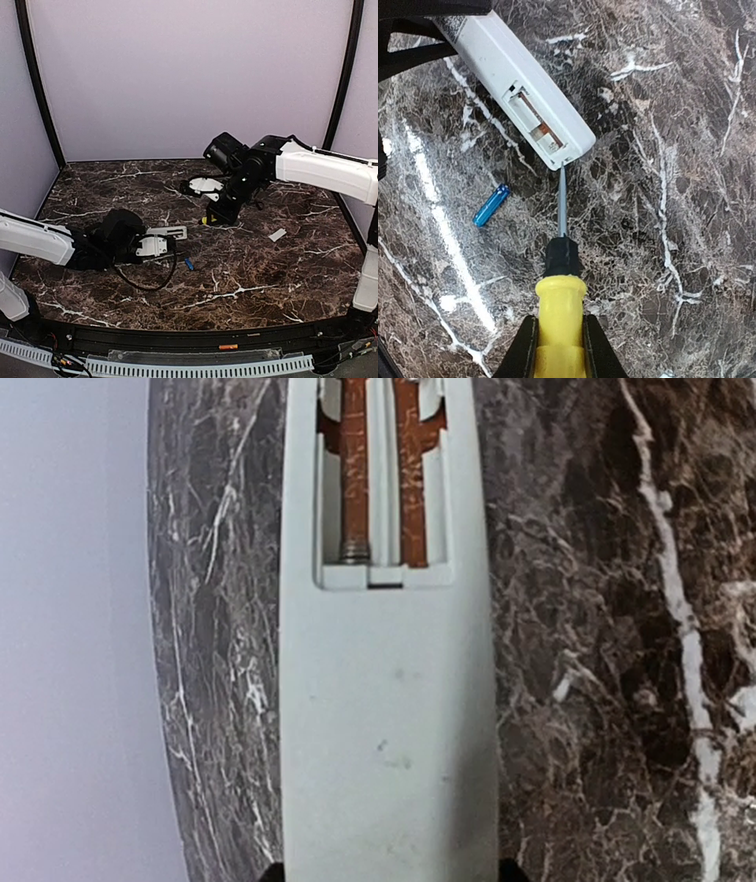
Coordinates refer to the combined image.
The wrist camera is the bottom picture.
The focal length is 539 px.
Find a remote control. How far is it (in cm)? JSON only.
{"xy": [387, 738], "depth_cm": 8.2}
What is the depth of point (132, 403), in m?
0.481
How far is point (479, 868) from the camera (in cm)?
7.8
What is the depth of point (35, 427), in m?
0.427
